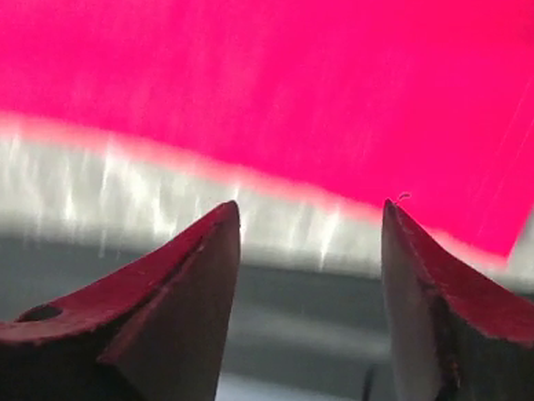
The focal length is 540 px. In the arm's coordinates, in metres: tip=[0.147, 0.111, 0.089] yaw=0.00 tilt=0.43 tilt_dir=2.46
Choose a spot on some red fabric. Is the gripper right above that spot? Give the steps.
Red fabric: pixel (369, 11)
Where the gripper would land: (384, 86)
Error right in the image ≈ -0.007 m
Error up in the image ≈ 0.029 m
Image right, in the arm's axes = (cos(yaw), sin(yaw)) = (cos(0.00), sin(0.00)) = (1.000, 0.000)
Image up, in the arm's axes = (-sin(yaw), cos(yaw)) = (0.000, 1.000)
Move = error right · image right + error up · image up = -0.007 · (1.000, 0.000) + 0.029 · (0.000, 1.000) = (-0.007, 0.029) m
Target = tip + move = (0.147, 0.111) + (-0.007, 0.029) = (0.140, 0.140) m
Distance to move = √((-0.007)² + 0.029²) = 0.030 m
Lined up (within 0.02 m)? 0.030 ≥ 0.02, so no
